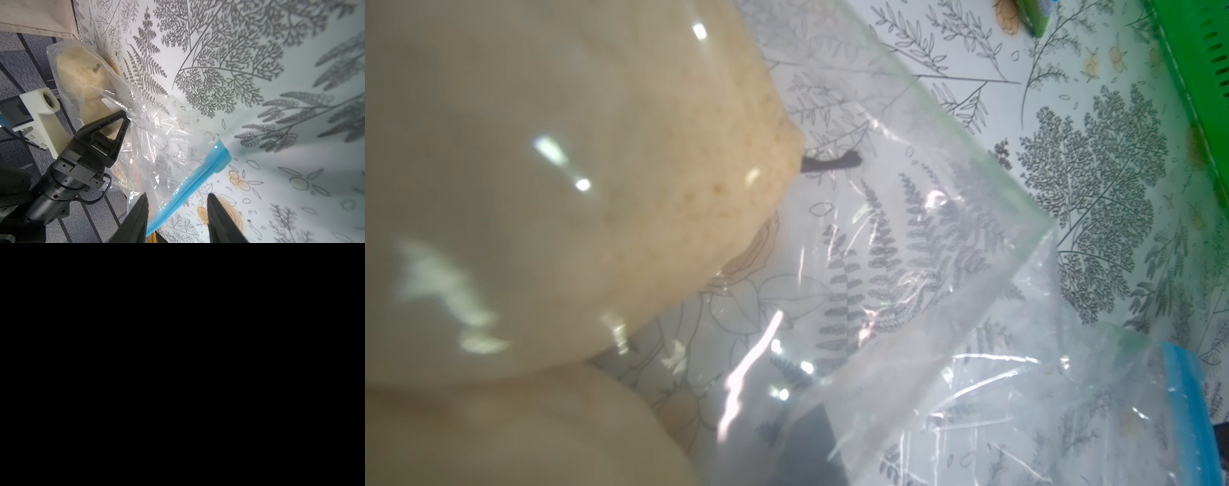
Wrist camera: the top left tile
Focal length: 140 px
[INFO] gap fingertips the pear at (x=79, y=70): 218 mm.
